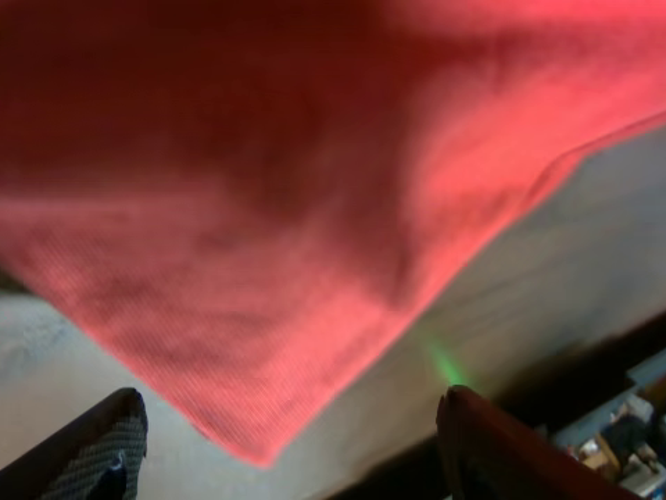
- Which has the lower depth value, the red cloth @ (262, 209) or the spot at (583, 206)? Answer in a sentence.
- The closer one is the red cloth @ (262, 209).
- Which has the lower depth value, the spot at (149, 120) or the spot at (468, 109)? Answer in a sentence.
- The closer one is the spot at (149, 120).
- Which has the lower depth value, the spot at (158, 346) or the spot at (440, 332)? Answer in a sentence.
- The closer one is the spot at (158, 346).
